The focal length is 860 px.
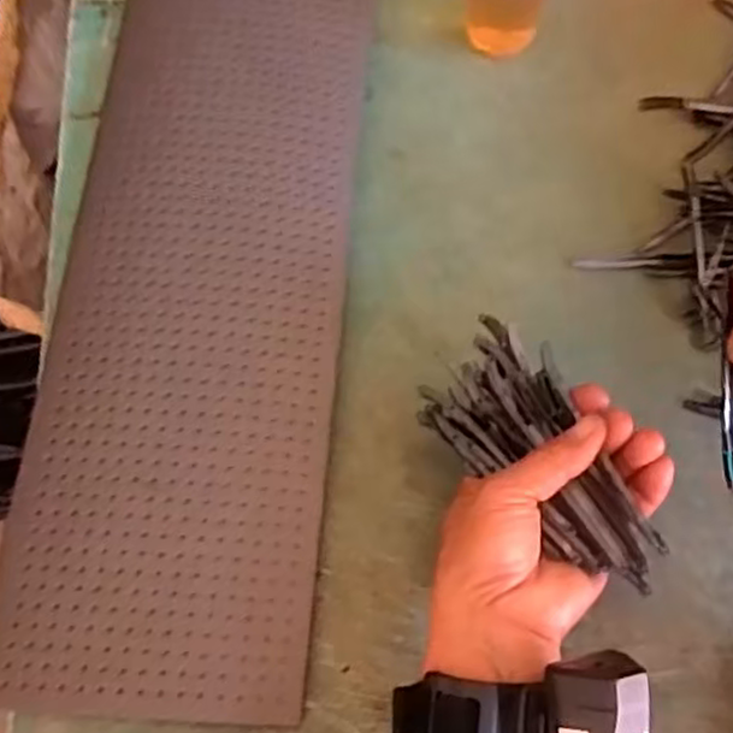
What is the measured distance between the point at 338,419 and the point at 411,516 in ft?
0.199

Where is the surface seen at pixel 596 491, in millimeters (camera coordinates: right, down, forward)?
(98, 54, 355)

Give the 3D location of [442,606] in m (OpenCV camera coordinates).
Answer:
(0.031, 0.096, 0.333)

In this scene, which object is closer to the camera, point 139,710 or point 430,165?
point 139,710

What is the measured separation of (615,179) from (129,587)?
0.338 m

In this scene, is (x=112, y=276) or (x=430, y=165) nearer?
(x=112, y=276)

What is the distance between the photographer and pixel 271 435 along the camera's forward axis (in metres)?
0.416

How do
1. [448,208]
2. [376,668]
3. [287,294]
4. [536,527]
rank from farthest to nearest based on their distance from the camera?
[448,208]
[287,294]
[376,668]
[536,527]

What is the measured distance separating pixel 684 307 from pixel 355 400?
18.1cm

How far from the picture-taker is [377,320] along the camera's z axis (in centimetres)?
45.8

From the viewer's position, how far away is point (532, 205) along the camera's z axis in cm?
48.9

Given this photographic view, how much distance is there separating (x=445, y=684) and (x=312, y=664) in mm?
83

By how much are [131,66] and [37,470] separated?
9.57 inches

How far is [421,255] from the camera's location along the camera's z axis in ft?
1.569

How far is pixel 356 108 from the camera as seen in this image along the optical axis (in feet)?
1.652

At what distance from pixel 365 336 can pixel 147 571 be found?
6.27 inches

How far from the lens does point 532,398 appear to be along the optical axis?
372 mm

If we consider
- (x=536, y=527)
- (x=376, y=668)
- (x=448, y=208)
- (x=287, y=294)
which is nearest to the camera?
(x=536, y=527)

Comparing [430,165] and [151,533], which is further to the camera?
[430,165]

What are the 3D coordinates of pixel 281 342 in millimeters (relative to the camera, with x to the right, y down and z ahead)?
(-41, -10, 432)

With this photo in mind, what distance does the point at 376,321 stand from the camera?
0.457 meters

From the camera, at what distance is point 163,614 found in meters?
0.381

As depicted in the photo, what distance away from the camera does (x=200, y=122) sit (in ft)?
1.623
